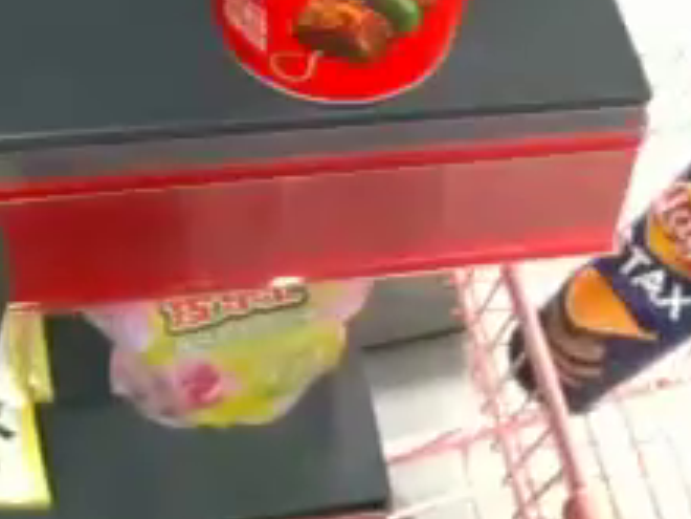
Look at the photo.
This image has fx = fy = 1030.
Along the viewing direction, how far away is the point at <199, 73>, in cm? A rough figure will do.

25 centimetres

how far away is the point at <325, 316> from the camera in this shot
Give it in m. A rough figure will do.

0.57 metres

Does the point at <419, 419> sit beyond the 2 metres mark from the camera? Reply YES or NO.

NO

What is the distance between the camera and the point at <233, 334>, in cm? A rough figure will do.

56 centimetres

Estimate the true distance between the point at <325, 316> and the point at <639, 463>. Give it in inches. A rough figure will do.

30 inches

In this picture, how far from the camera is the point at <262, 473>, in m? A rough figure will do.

0.63 metres

